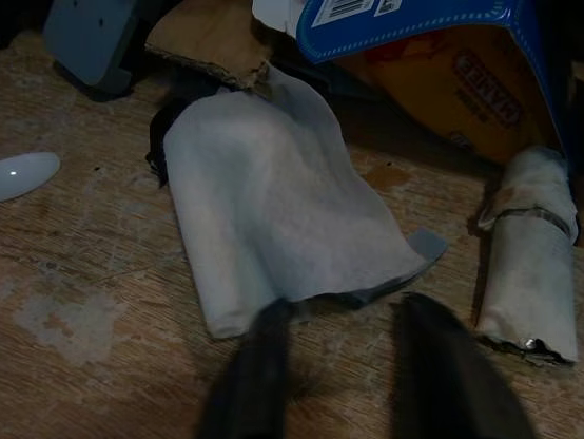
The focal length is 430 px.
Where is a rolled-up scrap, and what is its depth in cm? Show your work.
Pixel: (527, 253)
Edges: (490, 255), (573, 256)
Apparent span = sqrt((573 - 490)^2 + (256 - 255)^2) = 83 px
Real span ≈ 2.5 cm
Depth = focal length * real span / apparent span = 430 * 2.5 / 83 = 13.0 cm
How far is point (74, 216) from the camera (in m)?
0.163
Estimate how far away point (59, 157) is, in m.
0.185
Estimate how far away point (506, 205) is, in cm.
14.1
